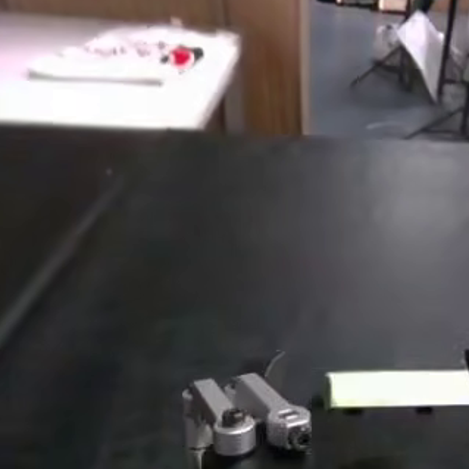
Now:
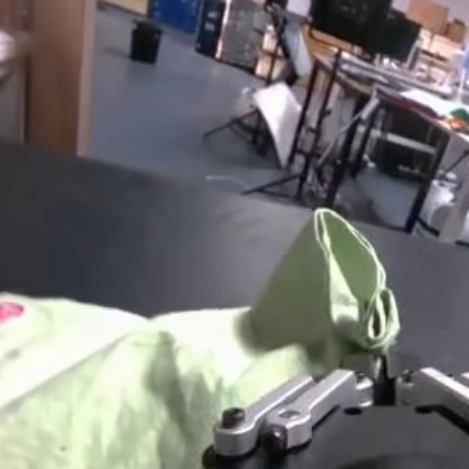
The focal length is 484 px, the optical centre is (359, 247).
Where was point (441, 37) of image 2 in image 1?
out of view
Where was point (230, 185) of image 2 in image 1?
[389, 131]
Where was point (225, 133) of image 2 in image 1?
[370, 77]
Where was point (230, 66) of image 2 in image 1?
[352, 8]
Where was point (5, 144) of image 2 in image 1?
[315, 140]
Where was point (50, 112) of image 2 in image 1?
[273, 97]
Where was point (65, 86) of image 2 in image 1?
[285, 69]
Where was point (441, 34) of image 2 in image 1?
out of view
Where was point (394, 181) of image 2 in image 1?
out of view
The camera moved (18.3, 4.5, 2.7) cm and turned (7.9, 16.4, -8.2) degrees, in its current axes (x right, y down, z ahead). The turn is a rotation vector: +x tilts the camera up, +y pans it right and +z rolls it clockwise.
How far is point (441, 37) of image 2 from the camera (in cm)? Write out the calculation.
In image 1: out of view, so can't triangulate
Depth by eye ≈ 646.0 cm
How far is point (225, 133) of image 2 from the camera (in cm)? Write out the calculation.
In image 1: (370, 77)
Lens distortion: small
With the camera's turn undone = (370, 77) rotated by (-7.9, -16.4, 8.2) degrees = (251, 139)
Parallax in x = 251 - 225 = 26 px
Pixels from centre = 251 - 359 = -108 px
Depth = (focal length × move right - pixels from centre × move ahead) / parallax = (484 × 18.3 - (-108) × 2.7) / 26 = (8857.2 - (-291.6)) / 26 = 9148.8 / 26 = 351.9 cm
